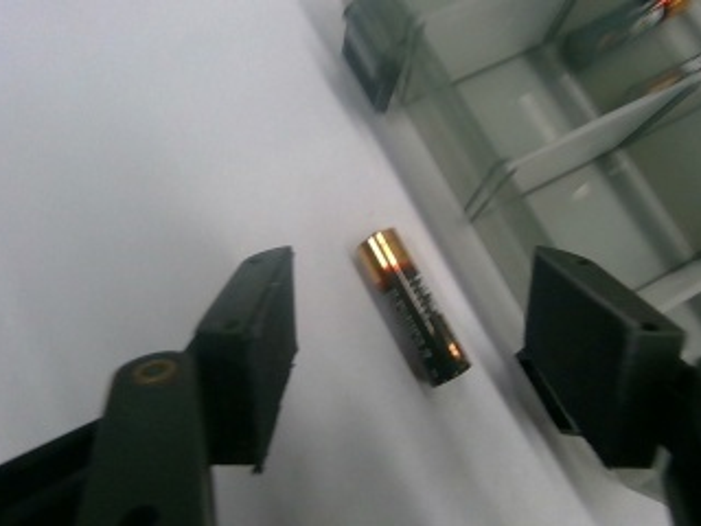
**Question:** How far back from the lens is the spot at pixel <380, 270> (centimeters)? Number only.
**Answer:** 14.6

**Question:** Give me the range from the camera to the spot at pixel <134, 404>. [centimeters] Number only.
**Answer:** 5.9

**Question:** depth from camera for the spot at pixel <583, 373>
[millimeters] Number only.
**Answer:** 78

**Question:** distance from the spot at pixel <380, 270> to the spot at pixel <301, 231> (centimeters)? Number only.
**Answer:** 3.2

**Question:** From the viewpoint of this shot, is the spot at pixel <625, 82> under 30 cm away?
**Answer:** Yes.

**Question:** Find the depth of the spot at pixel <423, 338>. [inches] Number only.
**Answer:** 5.5

